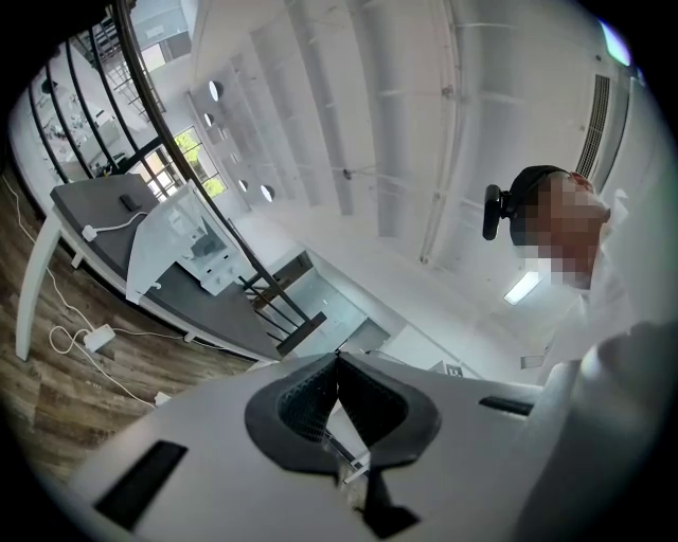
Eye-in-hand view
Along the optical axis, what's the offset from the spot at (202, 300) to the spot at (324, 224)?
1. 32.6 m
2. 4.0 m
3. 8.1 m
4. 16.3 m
2.
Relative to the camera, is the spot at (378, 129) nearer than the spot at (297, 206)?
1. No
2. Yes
2.
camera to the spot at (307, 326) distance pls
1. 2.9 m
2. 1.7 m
1.
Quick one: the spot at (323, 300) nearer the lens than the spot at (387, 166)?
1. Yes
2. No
2.
